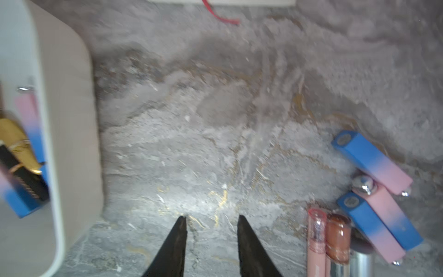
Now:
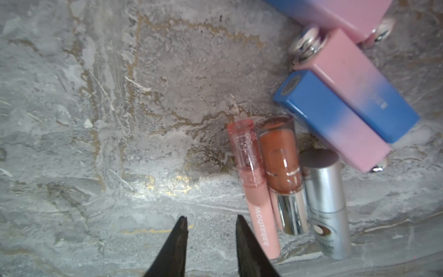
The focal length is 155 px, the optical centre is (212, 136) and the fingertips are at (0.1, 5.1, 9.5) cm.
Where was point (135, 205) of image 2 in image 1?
[231, 241]
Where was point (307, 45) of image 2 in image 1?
[365, 186]
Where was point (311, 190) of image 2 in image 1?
[354, 265]
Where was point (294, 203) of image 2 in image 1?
[342, 270]
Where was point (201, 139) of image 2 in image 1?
[288, 212]
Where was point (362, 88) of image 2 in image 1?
[392, 218]
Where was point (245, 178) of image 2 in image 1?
[313, 245]
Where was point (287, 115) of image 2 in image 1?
[346, 216]
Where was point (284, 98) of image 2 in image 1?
[347, 209]
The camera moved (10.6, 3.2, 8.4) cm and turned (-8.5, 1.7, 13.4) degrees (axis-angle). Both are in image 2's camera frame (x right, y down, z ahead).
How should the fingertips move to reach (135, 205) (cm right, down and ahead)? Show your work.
Match in image 1: (231, 241)
Lens distortion: small
Corrected for the turn = (231, 241) rotated by (8.5, -1.7, -13.4) degrees = (244, 204)
Shift in x = 244 - 135 = 109 px
Pixels from centre = 244 - 212 = 32 px
Depth = (focal length * move right - pixels from centre * move ahead) / shift = (155 * 10.6 - 32 * 8.4) / 109 = (1643 - 268.8) / 109 = 1374.2 / 109 = 12.6 cm
Right of the camera ≈ -6.3 cm
Down from the camera ≈ 5.2 cm
From the fingertips = (right, down, depth) - fingertips = (-6.3, 5.2, 12.6) - (0.1, 5.1, 9.5) = (-6.4, 0.1, 3.1) cm
Would closing now pinch that exact spot? no
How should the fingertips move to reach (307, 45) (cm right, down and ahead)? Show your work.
Match in image 1: (365, 186)
Lens distortion: small, but non-square pixels can throw off triangulation
Estimated depth ≈ 8.0 cm
Right of the camera ≈ 4.9 cm
Down from the camera ≈ -4.4 cm
From the fingertips = (right, down, depth) - fingertips = (4.9, -4.4, 8.0) - (0.1, 5.1, 9.5) = (4.8, -9.5, -1.5) cm
Would closing now pinch that exact spot? no
